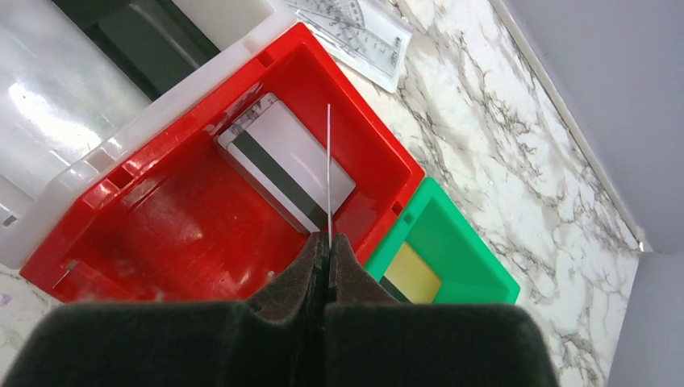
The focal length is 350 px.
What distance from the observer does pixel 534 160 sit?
429 mm

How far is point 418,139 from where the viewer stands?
334 millimetres

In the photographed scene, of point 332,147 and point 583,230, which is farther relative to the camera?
point 583,230

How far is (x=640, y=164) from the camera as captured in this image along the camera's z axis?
19.38 inches

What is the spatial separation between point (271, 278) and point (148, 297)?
0.249ft

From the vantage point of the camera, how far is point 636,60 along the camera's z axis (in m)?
0.410

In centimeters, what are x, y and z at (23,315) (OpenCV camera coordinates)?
(-16.7, 6.2, 18.0)

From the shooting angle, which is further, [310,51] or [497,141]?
[497,141]

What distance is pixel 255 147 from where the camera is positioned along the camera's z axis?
230 millimetres

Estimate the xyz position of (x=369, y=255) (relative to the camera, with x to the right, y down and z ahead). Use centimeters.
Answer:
(1.5, 3.4, 19.8)

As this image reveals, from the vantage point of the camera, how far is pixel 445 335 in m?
0.031

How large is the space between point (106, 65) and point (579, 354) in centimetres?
56.2

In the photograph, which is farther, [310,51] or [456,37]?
[456,37]

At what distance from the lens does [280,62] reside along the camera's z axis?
7.35 inches

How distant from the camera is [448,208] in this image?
22.9 centimetres

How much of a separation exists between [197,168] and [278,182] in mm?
53

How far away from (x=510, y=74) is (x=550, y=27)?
89 millimetres

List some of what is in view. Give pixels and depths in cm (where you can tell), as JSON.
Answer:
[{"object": "flat clear ruler", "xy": [355, 32]}, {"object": "thin card", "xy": [329, 177], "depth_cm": 25.3}, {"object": "red bin", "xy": [161, 234], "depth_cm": 21.2}, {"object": "green bin", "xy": [452, 242], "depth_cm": 24.9}, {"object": "gold-yellow card", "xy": [411, 274], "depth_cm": 28.9}, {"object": "pale card", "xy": [286, 165], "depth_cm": 23.9}]
